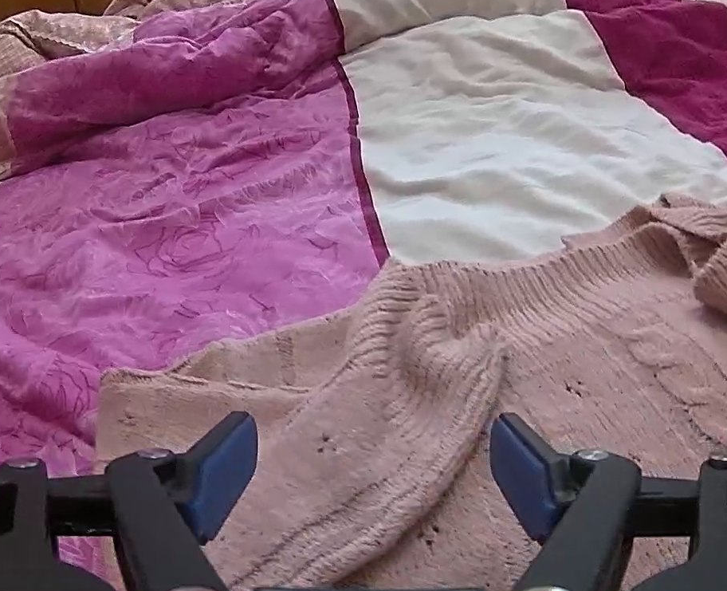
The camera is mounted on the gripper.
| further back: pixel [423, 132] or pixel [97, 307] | pixel [423, 132] |
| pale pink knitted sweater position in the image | [651, 360] |
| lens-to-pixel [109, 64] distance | 566 mm |
